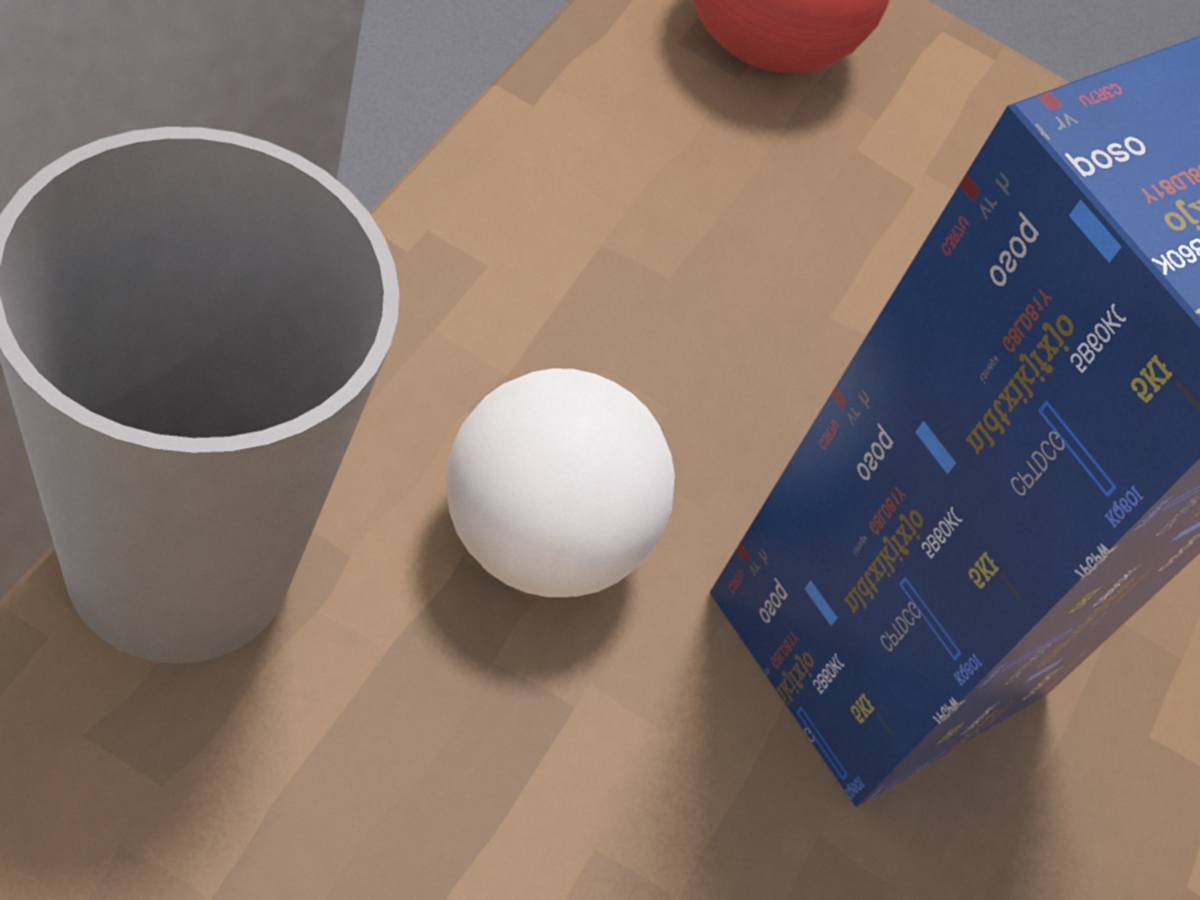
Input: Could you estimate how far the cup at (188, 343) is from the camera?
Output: 39.7 cm
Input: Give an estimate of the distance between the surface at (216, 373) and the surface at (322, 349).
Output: 4.0 cm
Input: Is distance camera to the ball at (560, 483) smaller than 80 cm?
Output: yes
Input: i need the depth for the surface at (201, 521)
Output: 33.8 cm
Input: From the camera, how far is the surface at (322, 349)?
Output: 37.9 cm
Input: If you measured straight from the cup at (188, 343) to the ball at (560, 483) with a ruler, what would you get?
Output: 9.2 cm
